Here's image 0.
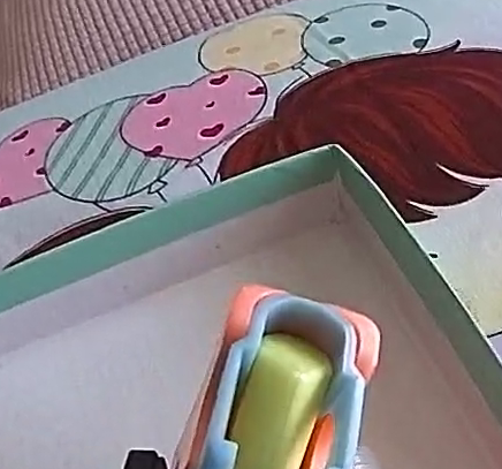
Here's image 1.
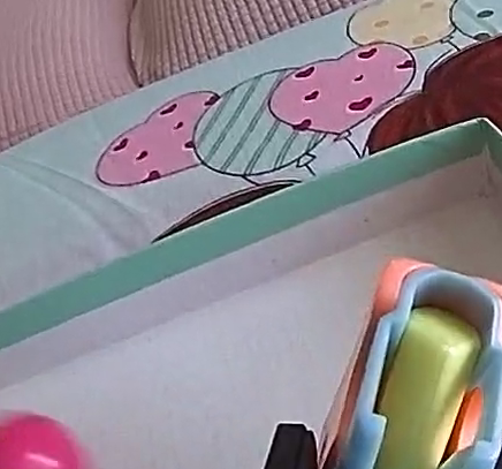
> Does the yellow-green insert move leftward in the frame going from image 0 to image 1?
no
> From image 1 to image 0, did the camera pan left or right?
right
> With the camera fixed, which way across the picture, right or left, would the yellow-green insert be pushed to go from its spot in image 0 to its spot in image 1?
right
